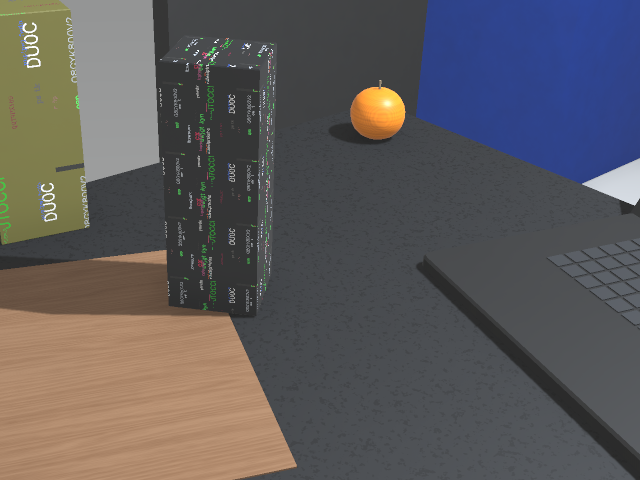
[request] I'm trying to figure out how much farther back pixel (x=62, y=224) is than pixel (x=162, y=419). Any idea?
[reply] about 21.2 cm
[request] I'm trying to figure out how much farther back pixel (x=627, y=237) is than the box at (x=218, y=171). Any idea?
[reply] about 17.9 cm
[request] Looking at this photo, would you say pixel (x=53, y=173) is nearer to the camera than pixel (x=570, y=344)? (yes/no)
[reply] no
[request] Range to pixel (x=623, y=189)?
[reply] about 256.0 cm
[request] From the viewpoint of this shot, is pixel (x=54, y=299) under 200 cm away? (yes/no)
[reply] yes
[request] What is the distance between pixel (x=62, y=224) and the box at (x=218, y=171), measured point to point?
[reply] about 22.5 cm
